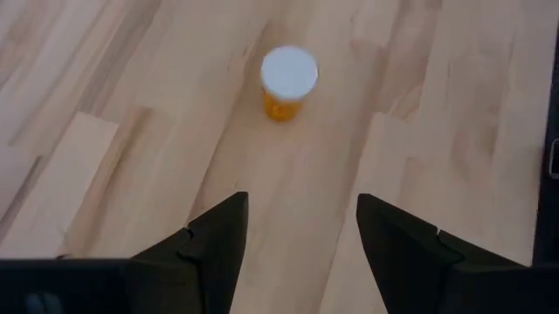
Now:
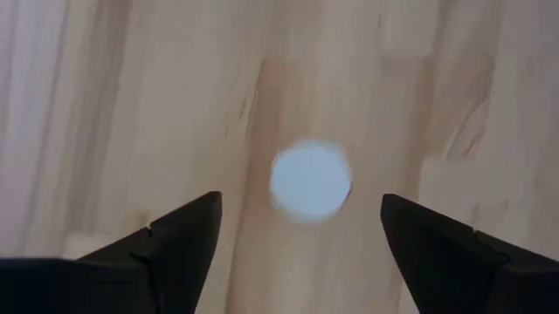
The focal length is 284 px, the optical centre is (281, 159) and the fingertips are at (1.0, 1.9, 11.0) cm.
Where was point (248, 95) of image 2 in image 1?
[250, 44]
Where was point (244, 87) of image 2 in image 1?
[250, 37]
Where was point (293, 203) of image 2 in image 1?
[276, 86]
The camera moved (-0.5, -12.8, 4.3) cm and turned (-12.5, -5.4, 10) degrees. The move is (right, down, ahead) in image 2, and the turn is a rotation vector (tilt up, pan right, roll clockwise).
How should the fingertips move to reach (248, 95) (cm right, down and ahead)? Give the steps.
In image 1: (250, 44)
Lens distortion: small
Corrected for the turn = (250, 44) rotated by (12.5, 5.4, -10) degrees = (247, -29)
Shift in y = -29 - 95 = -124 px
Pixels from centre = -29 - 159 = -188 px
Depth = (focal length * move down - pixels from centre * move ahead) / shift = (284 * (-12.8) - (-188) * 4.3) / (-124) = (-3635.2 - (-808.4)) / (-124) = -2826.8 / (-124) = 22.8 cm
Right of the camera = (x - centre x) * depth / focal length = (248 - 281) * 22.8 / 284 = -2.6 cm
Down from the camera = (y - centre y) * depth / focal length = (95 - 159) * 22.8 / 284 = -5.1 cm
Offset = (right, down, depth) - fingertips = (-2.6, -5.1, 22.8) - (1.0, 1.9, 11.0) = (-3.6, -7.0, 11.8) cm
Would closing now pinch that exact spot? no
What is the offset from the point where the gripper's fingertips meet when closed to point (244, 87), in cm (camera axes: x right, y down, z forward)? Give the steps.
In image 1: (250, 37)
Lens distortion: small
Corrected for the turn = (250, 37) rotated by (12.5, 5.4, -10) degrees = (246, -37)
Shift in y = -37 - 87 = -124 px
Pixels from centre = -37 - 159 = -196 px
Depth = (focal length * move down - pixels from centre * move ahead) / shift = (284 * (-12.8) - (-196) * 4.3) / (-124) = (-3635.2 - (-842.8)) / (-124) = -2792.4 / (-124) = 22.5 cm
Right of the camera = (x - centre x) * depth / focal length = (244 - 281) * 22.5 / 284 = -2.9 cm
Down from the camera = (y - centre y) * depth / focal length = (87 - 159) * 22.5 / 284 = -5.7 cm
Offset = (right, down, depth) - fingertips = (-2.9, -5.7, 22.5) - (1.0, 1.9, 11.0) = (-3.9, -7.6, 11.5) cm
Would closing now pinch that exact spot? no
